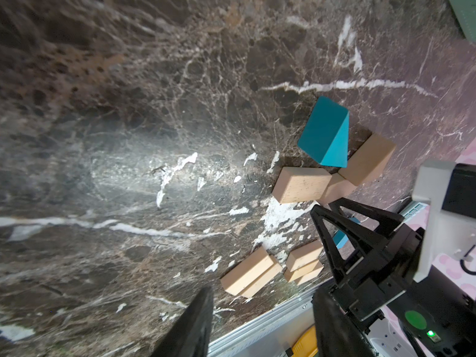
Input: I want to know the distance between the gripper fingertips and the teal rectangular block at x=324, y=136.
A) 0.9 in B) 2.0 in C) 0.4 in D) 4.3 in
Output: D)
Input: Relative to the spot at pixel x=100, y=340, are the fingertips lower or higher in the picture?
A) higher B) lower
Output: A)
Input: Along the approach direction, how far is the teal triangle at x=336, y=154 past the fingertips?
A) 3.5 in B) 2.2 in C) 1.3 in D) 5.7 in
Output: A)
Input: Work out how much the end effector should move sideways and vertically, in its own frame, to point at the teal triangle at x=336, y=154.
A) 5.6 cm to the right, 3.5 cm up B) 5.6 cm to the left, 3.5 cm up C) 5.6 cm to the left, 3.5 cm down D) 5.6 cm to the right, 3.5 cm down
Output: A)
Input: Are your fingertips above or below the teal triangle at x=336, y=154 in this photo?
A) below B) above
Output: A)
